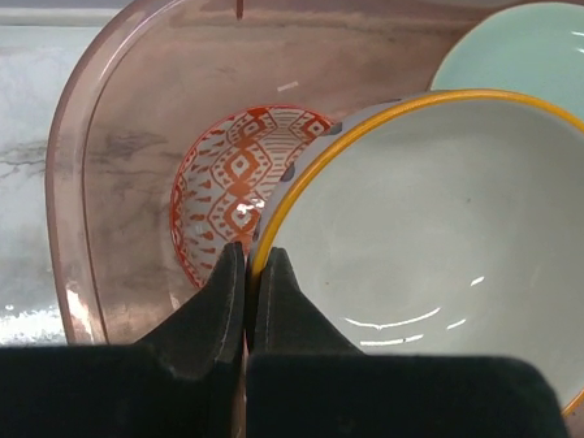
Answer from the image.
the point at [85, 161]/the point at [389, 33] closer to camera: point at [85, 161]
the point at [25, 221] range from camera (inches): 12.8
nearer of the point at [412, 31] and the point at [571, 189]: point at [571, 189]
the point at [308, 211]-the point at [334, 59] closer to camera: point at [308, 211]
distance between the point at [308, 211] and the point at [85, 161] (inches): 3.4
